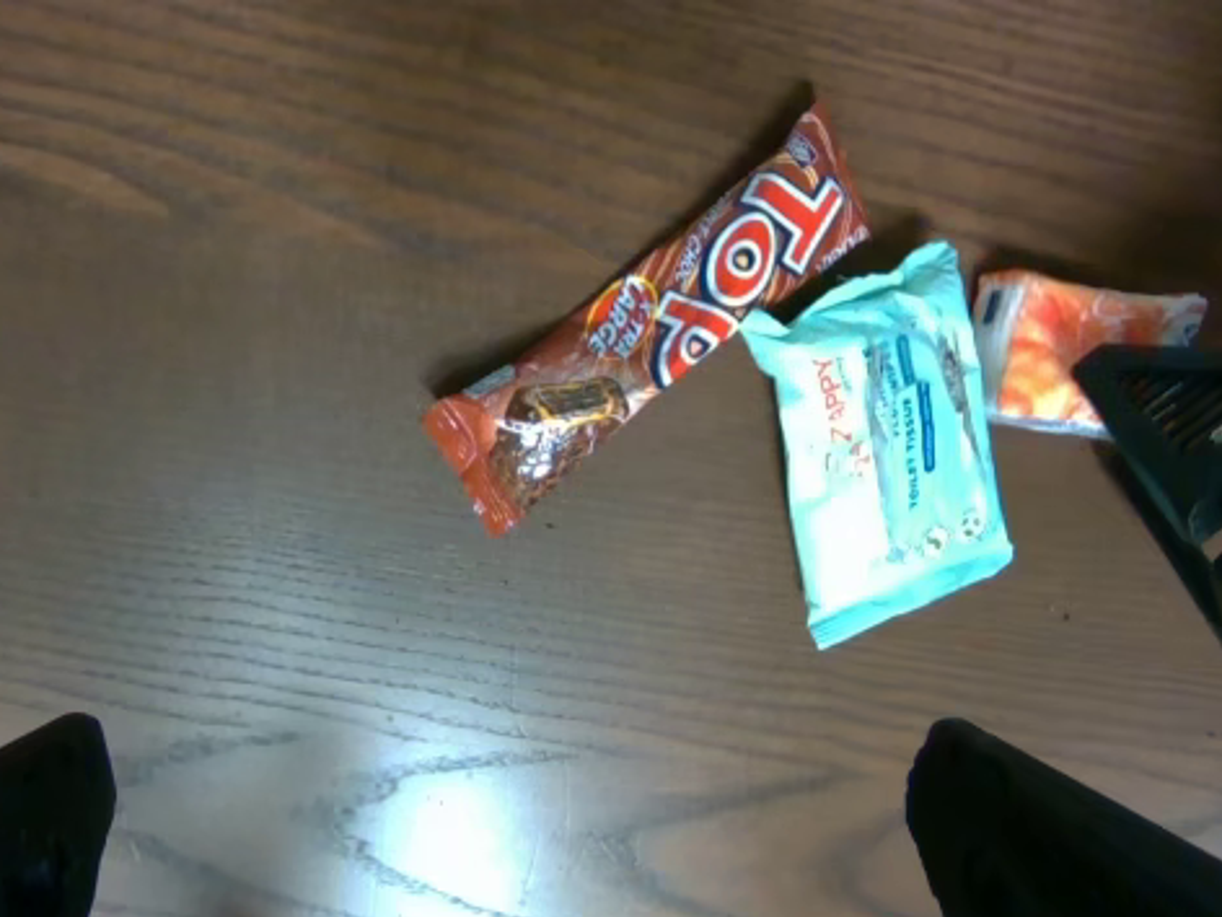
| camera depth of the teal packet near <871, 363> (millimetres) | 279 |
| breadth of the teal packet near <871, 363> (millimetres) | 69 |
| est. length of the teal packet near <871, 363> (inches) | 4.7 |
